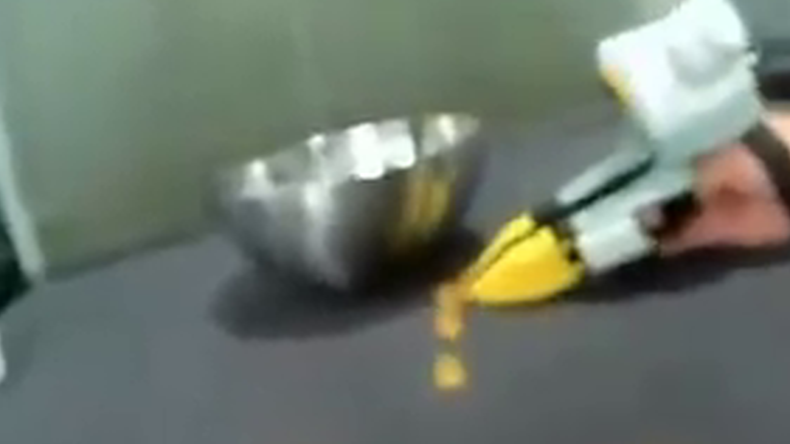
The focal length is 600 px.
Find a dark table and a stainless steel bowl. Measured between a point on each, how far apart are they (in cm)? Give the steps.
Dark table: at (732, 403), depth ≈ 20.6 cm
Stainless steel bowl: at (352, 192), depth ≈ 31.6 cm
Offset across the image ≈ 18.4 cm
Depth offset = 31.6 - 20.6 = 11.0 cm
Total distance = sqrt(offset across the image^2 + depth offset^2) = sqrt(18.4^2 + 11.0^2) = 21.4 cm
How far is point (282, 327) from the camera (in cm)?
35.7
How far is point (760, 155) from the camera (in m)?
0.289
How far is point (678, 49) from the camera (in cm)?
27.7
